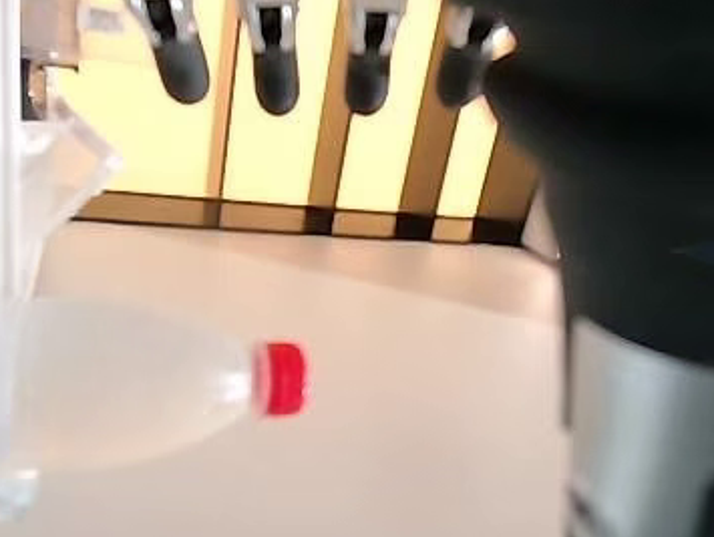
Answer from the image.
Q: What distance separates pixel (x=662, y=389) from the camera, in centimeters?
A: 7.5
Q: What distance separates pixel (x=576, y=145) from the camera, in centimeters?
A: 6.5
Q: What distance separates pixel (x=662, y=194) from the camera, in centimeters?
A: 6.3
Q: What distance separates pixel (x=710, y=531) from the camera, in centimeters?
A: 8.1
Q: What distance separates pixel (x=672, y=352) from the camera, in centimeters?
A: 7.2
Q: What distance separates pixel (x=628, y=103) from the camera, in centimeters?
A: 6.1
